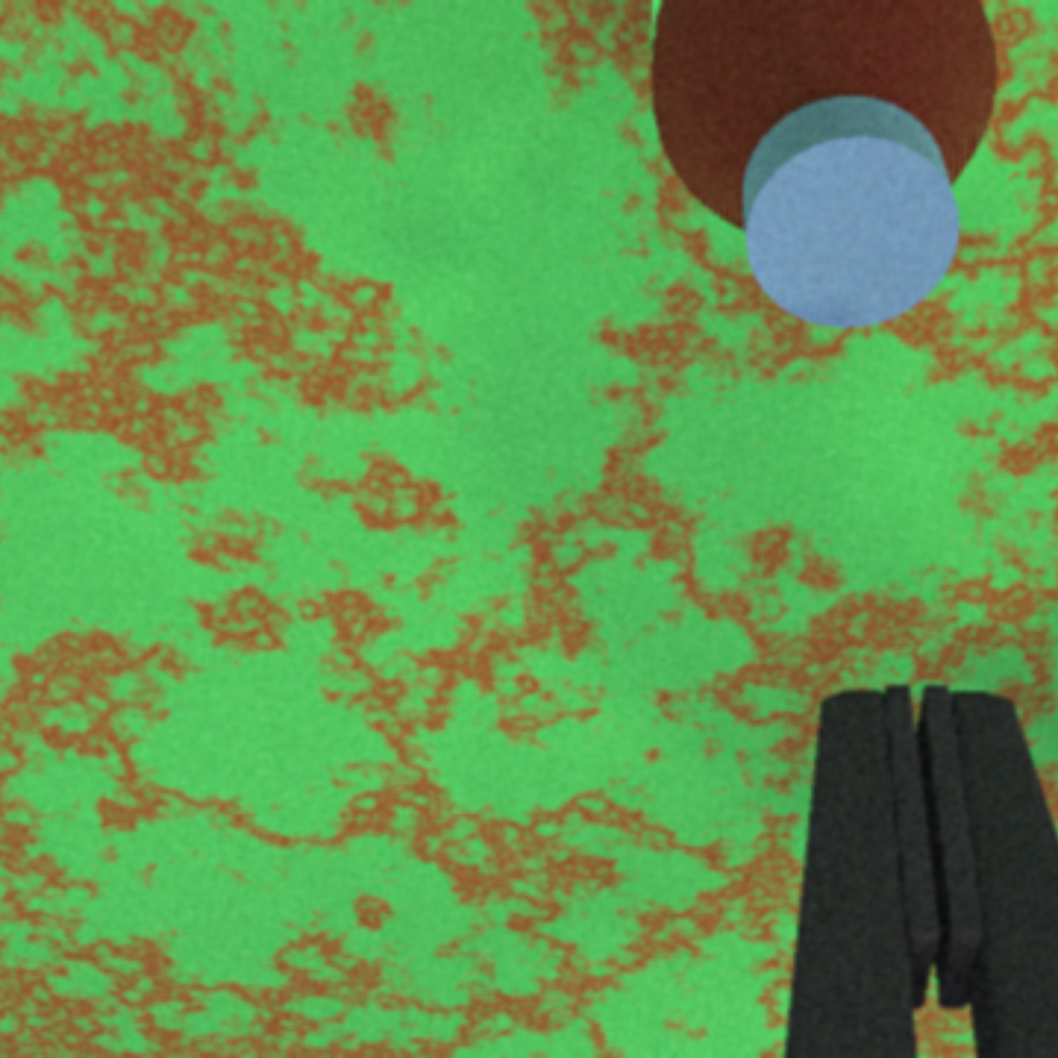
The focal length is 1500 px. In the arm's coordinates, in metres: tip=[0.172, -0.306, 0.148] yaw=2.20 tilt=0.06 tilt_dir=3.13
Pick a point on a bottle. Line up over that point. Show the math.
Bottle: pixel (827, 139)
Spot straight below the gripper: (822, 207)
Offset right in the image ≈ 0.001 m
Offset up in the image ≈ 0.009 m
Image right, in the arm's axes = (cos(yaw), sin(yaw)) = (cos(2.20), sin(2.20)) = (-0.589, 0.808)
Image up, in the arm's axes = (-sin(yaw), cos(yaw)) = (-0.808, -0.589)
Move = offset right · image right + offset up · image up = 0.001 · (-0.589, 0.808) + 0.009 · (-0.808, -0.589) = (-0.008, -0.004) m
Goal = tip + move = (0.172, -0.306) + (-0.008, -0.004) = (0.164, -0.310) m
Distance to move = √((-0.008)² + (-0.004)²) = 0.009 m
Already lined up (within 0.02 m)? 0.009 < 0.02, so yes
